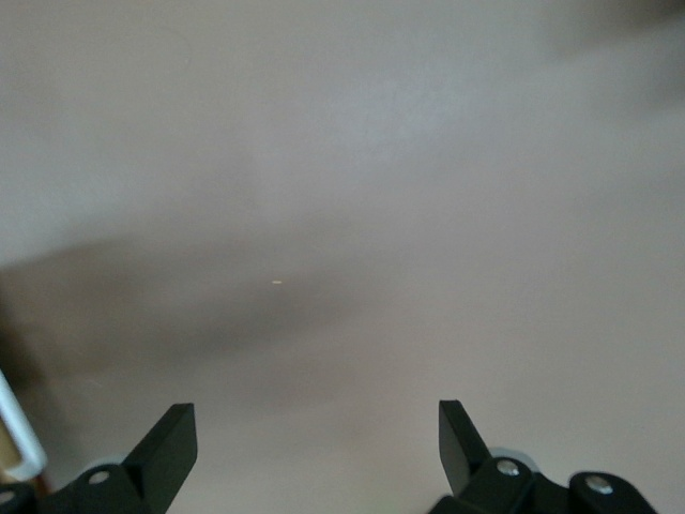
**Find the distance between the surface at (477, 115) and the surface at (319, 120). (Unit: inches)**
about 7.7in

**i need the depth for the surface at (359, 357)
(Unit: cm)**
about 58.7cm

